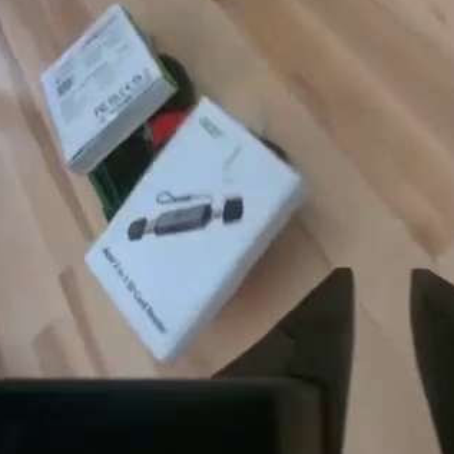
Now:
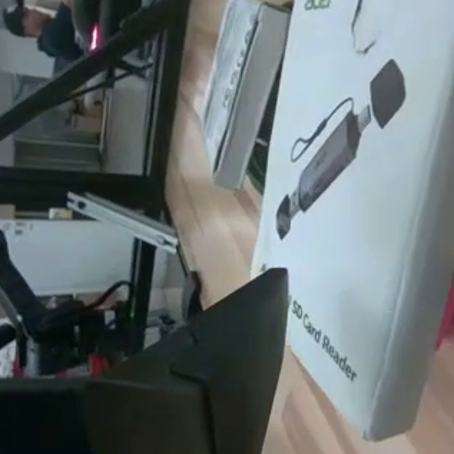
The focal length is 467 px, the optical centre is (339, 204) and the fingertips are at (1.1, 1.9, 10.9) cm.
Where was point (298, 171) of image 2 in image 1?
[159, 210]
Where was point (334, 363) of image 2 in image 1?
[151, 321]
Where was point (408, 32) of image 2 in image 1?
[254, 191]
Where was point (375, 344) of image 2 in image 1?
[183, 320]
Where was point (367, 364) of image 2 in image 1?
[174, 328]
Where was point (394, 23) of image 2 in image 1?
[248, 182]
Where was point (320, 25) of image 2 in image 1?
[205, 143]
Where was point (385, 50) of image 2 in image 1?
[240, 190]
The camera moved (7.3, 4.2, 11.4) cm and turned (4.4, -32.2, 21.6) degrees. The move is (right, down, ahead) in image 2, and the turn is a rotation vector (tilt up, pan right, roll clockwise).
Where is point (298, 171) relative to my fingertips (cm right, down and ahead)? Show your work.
Match in image 1: (159, 210)
Lens distortion: small
Without the rotation = (159, 210) rotated by (-4.4, 32.2, -21.6) degrees = (446, 260)
Disparity in x = 446 - 298 = 148 px
Pixels from centre = 446 - 339 = 107 px
Depth = (focal length * move right - pixels from centre * move ahead) / disparity = (467 * 7.3 - 107 * 11.4) / 148 = (3409.1 - 1219.8) / 148 = 2189.3 / 148 = 14.8 cm
Right of the camera = (x - centre x) * depth / focal length = (298 - 339) * 14.8 / 467 = -1.3 cm
Down from the camera = (y - centre y) * depth / focal length = (171 - 204) * 14.8 / 467 = -1.0 cm
From the fingertips = (right, down, depth) - fingertips = (-1.3, -1.0, 14.8) - (1.1, 1.9, 10.9) = (-2.4, -2.9, 3.9) cm
Between the fingers? no
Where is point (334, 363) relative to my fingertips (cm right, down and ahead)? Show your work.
Match in image 1: (151, 321)
Lens distortion: small
Without the rotation = (151, 321) rotated by (-4.4, 32.2, -21.6) degrees = (479, 367)
Disparity in x = 479 - 334 = 145 px
Pixels from centre = 479 - 339 = 140 px
Depth = (focal length * move right - pixels from centre * move ahead) / disparity = (467 * 7.3 - 140 * 11.4) / 145 = (3409.1 - 1596) / 145 = 1813.1 / 145 = 12.5 cm
Right of the camera = (x - centre x) * depth / focal length = (334 - 339) * 12.5 / 467 = -0.1 cm
Down from the camera = (y - centre y) * depth / focal length = (363 - 204) * 12.5 / 467 = 4.3 cm
From the fingertips = (right, down, depth) - fingertips = (-0.1, 4.3, 12.5) - (1.1, 1.9, 10.9) = (-1.2, 2.4, 1.6) cm
Between the fingers? no
